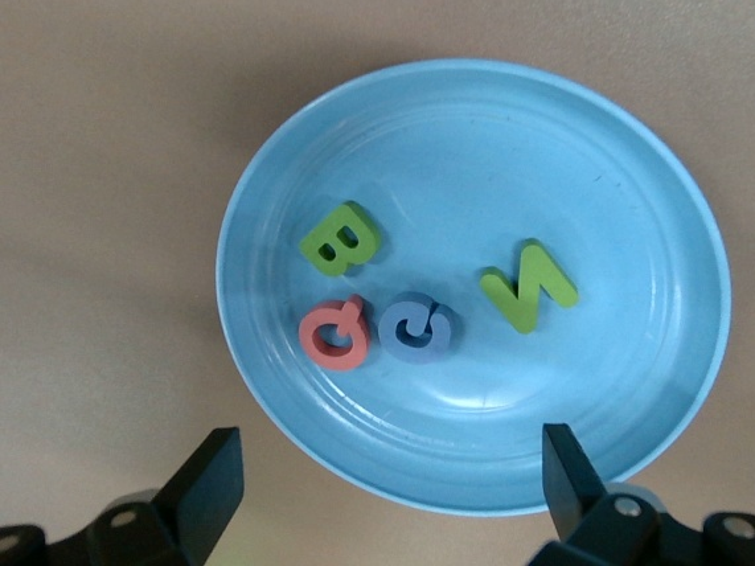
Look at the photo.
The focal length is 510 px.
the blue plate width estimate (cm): 19
